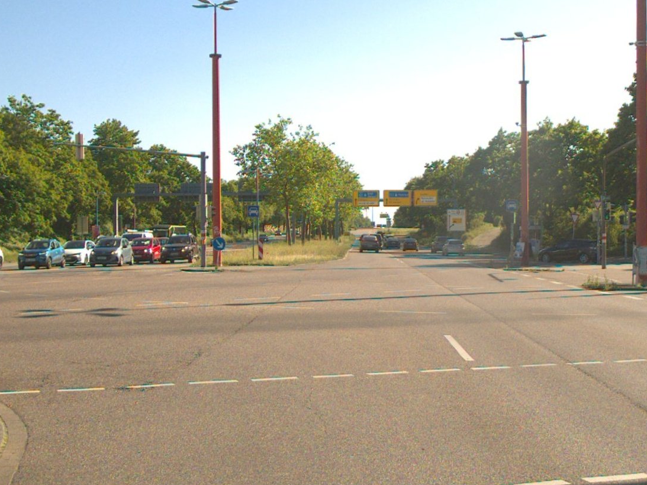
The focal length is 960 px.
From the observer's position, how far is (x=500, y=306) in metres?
21.5

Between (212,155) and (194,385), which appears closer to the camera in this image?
(194,385)

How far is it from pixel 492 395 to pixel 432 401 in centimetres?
75

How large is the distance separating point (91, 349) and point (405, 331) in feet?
17.0

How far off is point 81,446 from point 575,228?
73.8m

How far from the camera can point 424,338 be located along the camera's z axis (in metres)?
14.8

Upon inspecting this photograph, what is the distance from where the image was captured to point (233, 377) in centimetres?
1092

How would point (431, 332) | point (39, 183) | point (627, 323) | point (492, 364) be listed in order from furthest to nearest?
point (39, 183) → point (627, 323) → point (431, 332) → point (492, 364)

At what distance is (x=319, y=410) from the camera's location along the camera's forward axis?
8842 millimetres

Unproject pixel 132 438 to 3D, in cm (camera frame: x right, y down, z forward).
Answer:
(-151, 147, 762)

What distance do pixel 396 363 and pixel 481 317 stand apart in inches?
267

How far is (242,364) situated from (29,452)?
16.0ft

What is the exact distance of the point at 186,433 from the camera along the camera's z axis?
778cm

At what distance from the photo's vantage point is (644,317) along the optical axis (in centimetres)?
1839

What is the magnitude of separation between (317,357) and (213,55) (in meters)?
37.3

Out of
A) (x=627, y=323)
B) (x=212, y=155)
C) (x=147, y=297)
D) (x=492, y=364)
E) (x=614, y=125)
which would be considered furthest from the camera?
(x=614, y=125)

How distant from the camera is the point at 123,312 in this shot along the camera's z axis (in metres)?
19.7

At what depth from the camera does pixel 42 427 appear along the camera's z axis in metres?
8.07

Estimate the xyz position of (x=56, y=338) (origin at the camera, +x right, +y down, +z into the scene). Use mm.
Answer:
(-4122, 1403, 14957)

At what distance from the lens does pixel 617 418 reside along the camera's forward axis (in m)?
8.31

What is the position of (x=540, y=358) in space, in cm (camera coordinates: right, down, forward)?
(285, 145, 1245)

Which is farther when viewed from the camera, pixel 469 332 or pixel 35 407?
pixel 469 332

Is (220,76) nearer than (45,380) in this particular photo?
No
